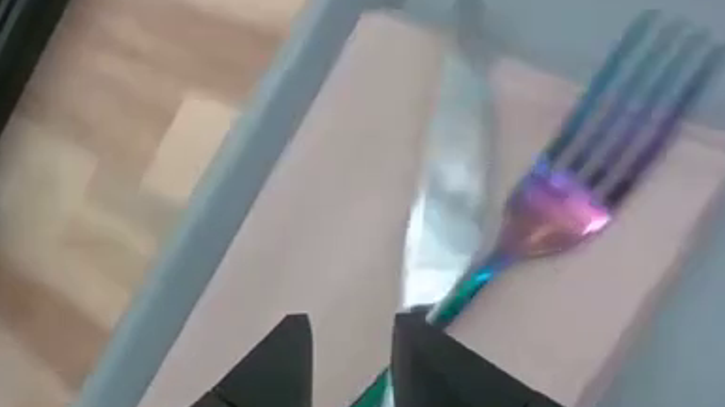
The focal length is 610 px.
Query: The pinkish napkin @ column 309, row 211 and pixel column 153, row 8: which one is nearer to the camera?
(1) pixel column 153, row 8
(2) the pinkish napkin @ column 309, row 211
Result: 2
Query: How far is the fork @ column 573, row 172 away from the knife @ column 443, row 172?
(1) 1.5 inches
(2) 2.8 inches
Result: 1
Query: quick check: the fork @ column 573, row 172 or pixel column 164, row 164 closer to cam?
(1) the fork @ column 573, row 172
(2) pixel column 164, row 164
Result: 1
